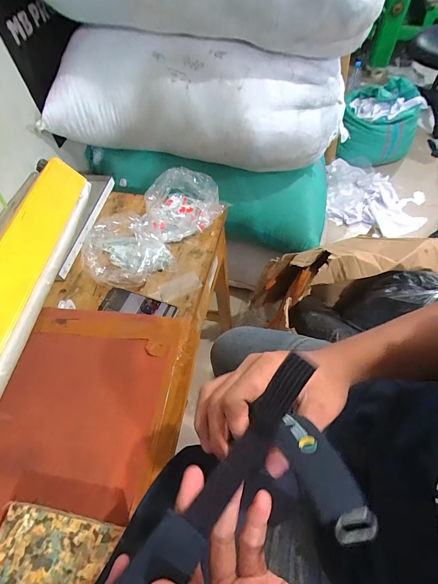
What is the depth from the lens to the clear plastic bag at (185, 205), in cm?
80.6
